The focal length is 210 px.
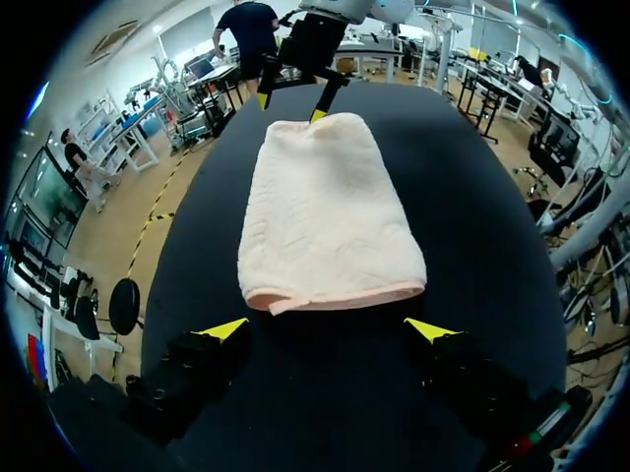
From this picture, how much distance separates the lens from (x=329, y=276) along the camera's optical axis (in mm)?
189

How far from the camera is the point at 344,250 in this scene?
0.666 ft

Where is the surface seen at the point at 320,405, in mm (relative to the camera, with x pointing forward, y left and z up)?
(162, 3, -162)

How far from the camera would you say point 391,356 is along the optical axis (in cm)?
18.3

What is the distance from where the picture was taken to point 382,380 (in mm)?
171

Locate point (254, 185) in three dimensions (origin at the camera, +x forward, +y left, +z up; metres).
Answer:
(0.259, 0.091, 0.077)

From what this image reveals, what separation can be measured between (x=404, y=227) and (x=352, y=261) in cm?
6.8

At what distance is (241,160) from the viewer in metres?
0.362

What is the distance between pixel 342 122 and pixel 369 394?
39.0cm

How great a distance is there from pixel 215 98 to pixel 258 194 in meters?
2.474

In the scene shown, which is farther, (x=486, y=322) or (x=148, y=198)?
(x=148, y=198)

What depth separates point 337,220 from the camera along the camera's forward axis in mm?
229

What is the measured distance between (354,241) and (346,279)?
42mm

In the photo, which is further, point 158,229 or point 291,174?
point 158,229

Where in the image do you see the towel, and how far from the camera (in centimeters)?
(331,211), 23.8 centimeters

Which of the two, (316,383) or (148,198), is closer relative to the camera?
(316,383)

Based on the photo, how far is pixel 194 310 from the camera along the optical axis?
222 mm

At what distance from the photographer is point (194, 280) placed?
9.59 inches
